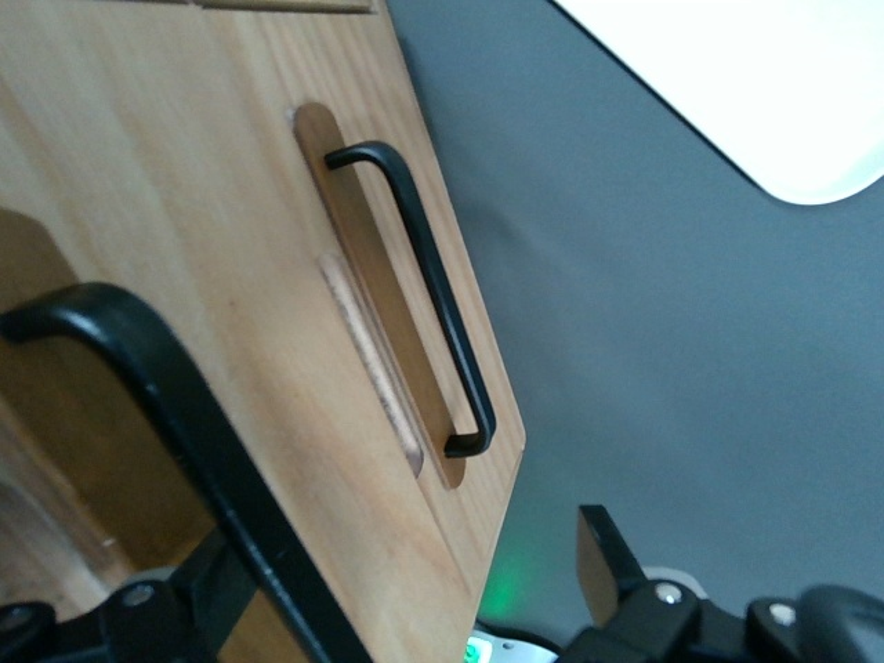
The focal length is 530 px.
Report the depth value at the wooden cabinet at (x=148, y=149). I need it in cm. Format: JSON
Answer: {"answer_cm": 15.2}
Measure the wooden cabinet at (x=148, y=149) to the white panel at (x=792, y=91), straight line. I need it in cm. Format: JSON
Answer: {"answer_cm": 29.4}
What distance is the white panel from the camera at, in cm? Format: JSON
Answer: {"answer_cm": 26.8}
